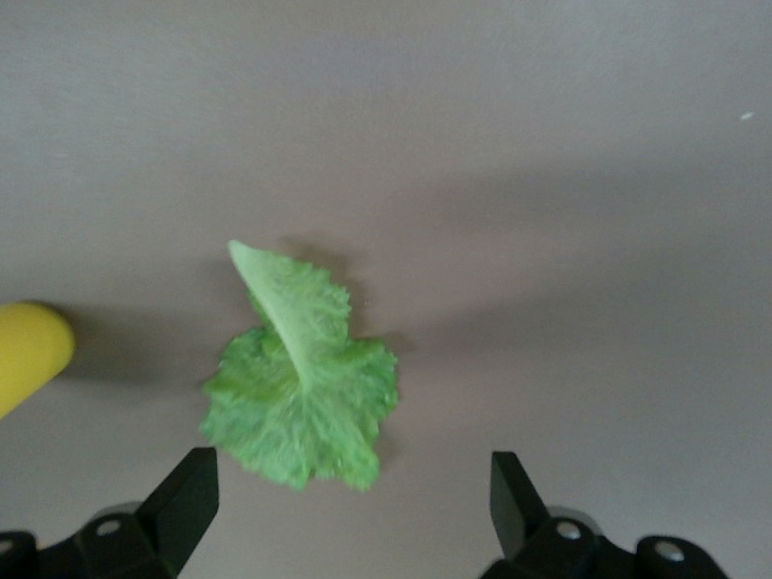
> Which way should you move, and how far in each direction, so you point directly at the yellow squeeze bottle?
left by 17.0 cm, then up by 2.7 cm
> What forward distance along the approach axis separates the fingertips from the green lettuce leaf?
10.2 cm
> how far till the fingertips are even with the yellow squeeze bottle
8.0 cm
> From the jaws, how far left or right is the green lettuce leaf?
left by 3.8 cm
